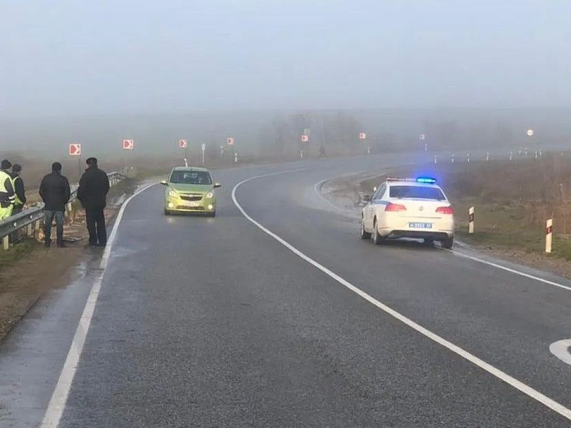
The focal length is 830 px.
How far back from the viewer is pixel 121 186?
41.7m

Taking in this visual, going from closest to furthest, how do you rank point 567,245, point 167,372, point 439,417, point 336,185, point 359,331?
1. point 439,417
2. point 167,372
3. point 359,331
4. point 567,245
5. point 336,185

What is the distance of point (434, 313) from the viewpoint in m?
10.4

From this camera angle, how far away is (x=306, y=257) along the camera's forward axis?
1650cm

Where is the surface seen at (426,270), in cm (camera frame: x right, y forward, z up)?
(257, 1505, -103)

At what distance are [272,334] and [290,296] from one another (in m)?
2.63

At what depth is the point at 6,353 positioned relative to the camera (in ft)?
25.8

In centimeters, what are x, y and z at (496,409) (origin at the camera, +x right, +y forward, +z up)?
(157, 617, -146)

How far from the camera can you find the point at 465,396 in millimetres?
6547

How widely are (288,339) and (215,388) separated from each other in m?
2.06

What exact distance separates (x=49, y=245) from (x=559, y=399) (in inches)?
512

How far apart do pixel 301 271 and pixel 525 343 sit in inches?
234

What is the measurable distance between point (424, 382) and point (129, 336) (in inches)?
128

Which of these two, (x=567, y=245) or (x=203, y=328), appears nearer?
(x=203, y=328)

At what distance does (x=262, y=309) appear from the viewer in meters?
10.4

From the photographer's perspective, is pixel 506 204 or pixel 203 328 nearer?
pixel 203 328

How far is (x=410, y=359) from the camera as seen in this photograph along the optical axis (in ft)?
25.6

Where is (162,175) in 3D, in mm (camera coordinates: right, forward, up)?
(-8317, 55861, 2585)

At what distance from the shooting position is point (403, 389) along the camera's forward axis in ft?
22.0

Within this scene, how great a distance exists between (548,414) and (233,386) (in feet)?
8.01

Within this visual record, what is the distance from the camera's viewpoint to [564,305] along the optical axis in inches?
455

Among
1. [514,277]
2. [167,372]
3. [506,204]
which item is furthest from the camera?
[506,204]

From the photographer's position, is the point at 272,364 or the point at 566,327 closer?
the point at 272,364
